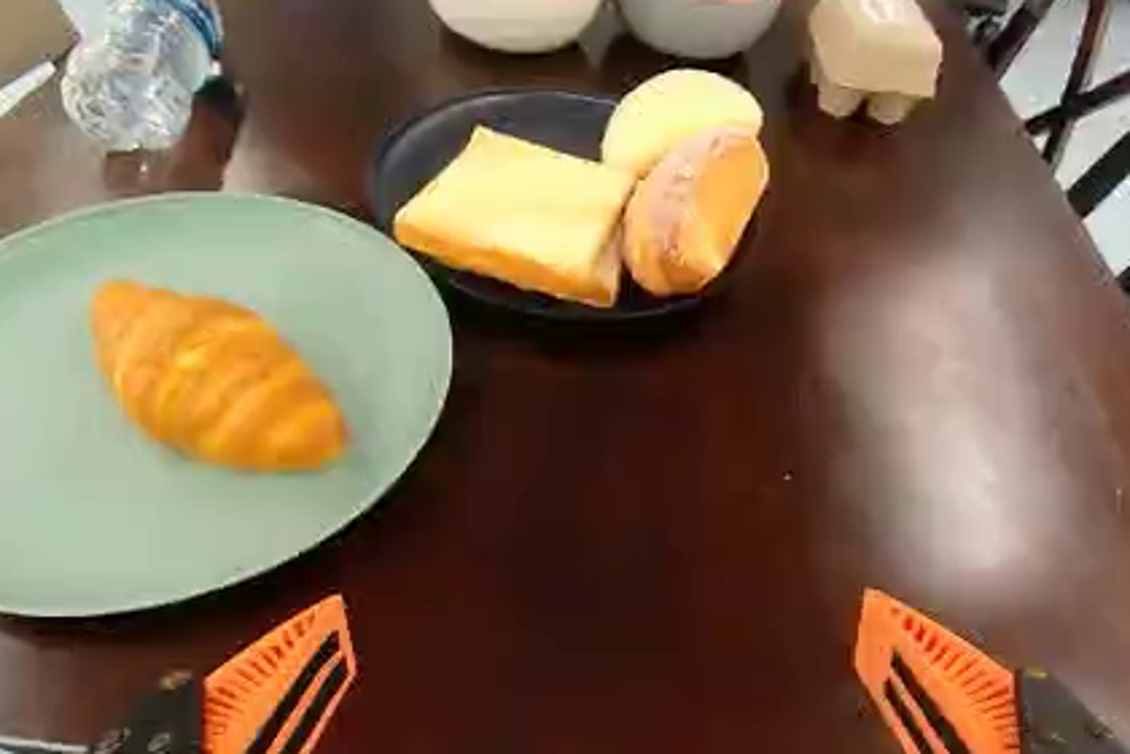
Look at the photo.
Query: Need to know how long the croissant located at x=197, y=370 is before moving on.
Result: 105 mm.
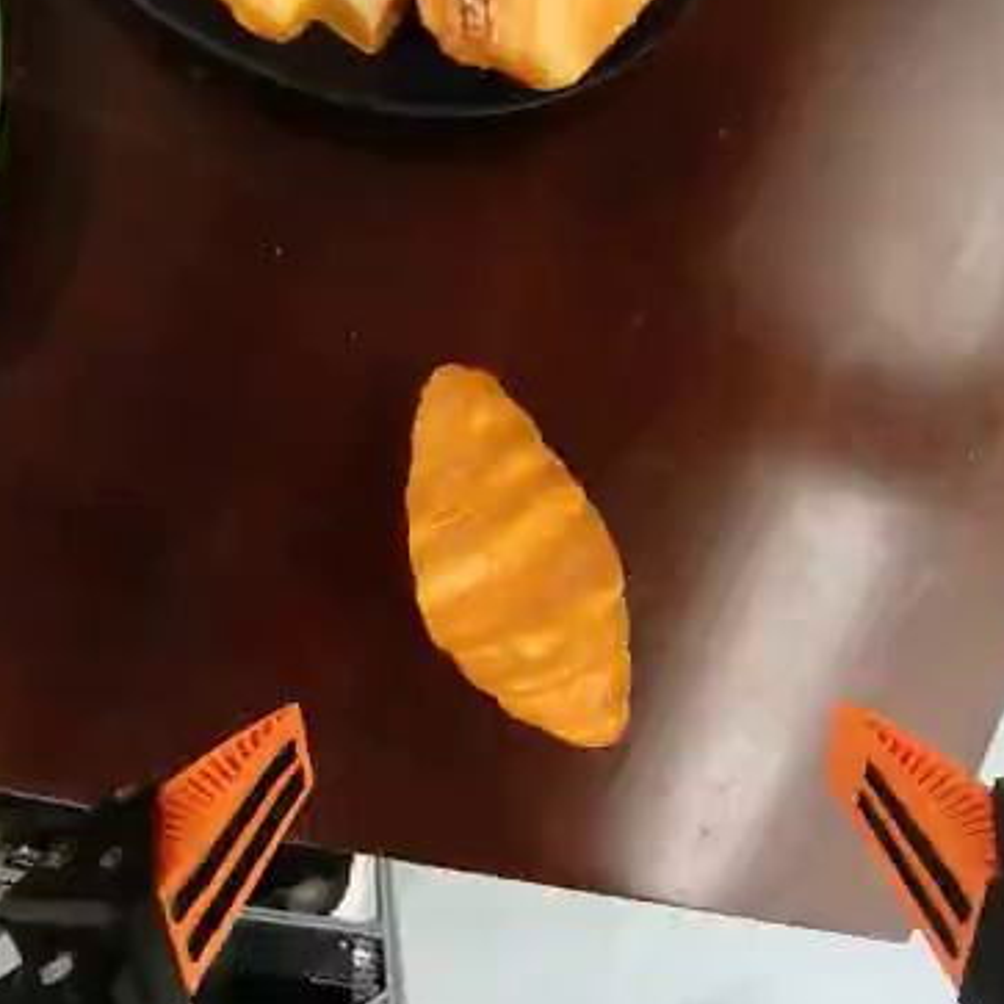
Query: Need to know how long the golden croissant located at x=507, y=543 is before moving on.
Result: 115 mm.
